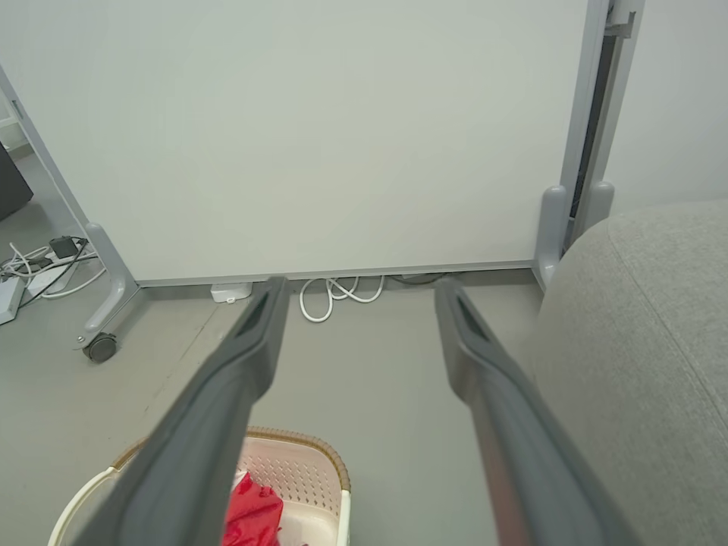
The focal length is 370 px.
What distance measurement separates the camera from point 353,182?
691mm

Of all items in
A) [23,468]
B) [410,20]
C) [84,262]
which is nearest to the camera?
[410,20]

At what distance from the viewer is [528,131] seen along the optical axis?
0.603 meters

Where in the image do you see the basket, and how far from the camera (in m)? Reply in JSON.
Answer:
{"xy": [293, 462], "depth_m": 0.455}

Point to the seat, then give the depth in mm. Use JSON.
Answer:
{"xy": [704, 334], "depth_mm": 242}

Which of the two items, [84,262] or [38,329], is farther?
[84,262]

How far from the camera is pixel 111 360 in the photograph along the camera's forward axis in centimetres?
80.1

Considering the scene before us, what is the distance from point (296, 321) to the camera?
818 millimetres

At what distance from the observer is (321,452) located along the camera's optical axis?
0.417 metres

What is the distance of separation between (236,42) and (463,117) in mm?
379

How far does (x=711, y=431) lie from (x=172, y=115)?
0.791 m

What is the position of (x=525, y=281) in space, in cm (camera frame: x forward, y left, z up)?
(82.4, -36.2, -1.9)

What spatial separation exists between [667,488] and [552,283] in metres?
0.273

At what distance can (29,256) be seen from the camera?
1.197 meters

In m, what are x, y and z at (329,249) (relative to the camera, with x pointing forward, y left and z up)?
(0.791, 0.075, 0.050)

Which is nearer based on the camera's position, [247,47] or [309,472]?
[309,472]

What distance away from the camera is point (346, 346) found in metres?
0.746

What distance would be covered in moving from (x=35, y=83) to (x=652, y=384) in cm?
97.1

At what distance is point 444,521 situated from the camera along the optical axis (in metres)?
0.478
